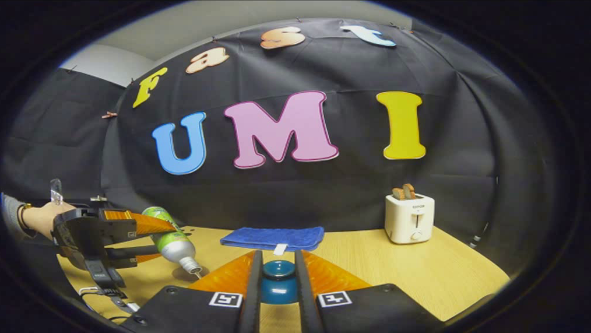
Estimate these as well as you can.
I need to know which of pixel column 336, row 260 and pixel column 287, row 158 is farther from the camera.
Pixel column 287, row 158
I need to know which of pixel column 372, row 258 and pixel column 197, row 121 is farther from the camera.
Pixel column 197, row 121
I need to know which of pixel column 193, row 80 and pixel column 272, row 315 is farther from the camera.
Pixel column 193, row 80
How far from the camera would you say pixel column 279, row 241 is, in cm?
~50.9 cm
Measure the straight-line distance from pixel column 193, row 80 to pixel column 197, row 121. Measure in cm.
~23.7 cm
